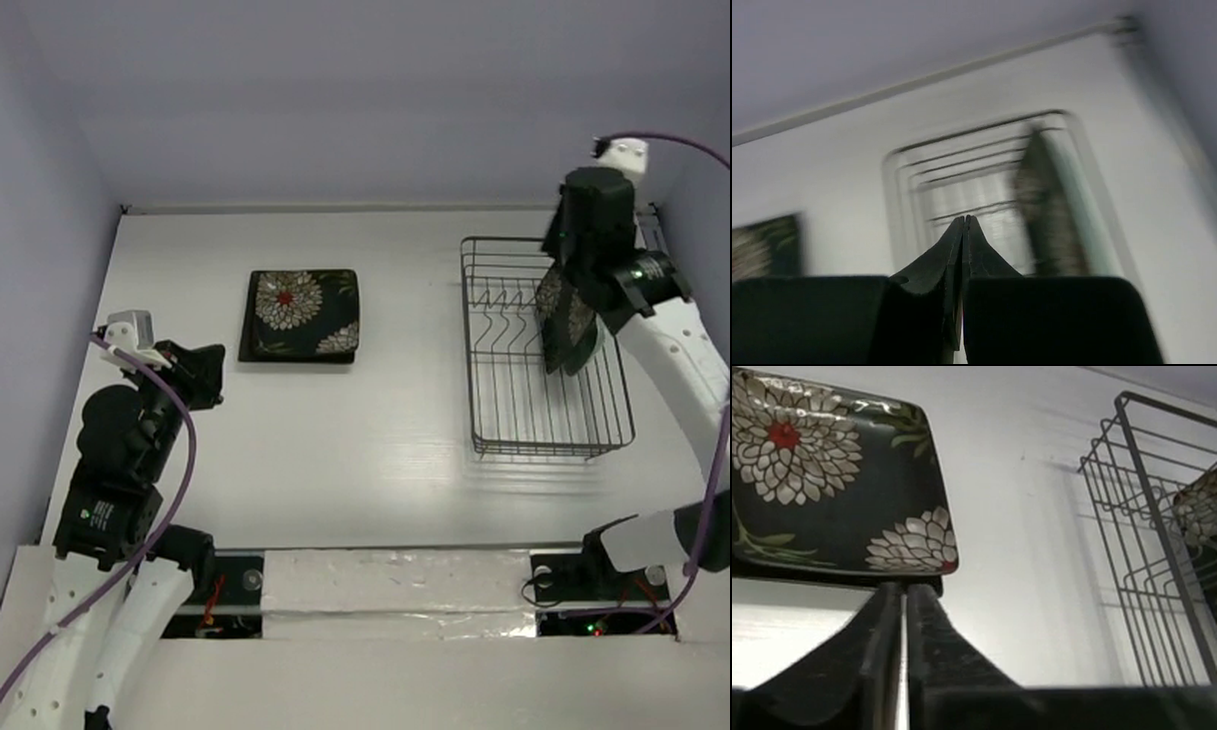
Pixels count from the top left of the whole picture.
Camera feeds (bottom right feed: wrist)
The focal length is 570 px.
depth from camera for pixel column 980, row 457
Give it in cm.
Around 60.7 cm.

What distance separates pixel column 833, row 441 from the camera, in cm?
Around 47.2 cm.

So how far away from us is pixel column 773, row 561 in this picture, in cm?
Around 38.3 cm.

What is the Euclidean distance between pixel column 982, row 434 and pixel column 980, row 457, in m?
Around 0.036 m.

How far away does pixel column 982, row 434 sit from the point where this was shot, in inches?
Around 24.7 in.

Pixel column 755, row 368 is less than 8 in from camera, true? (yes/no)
No.

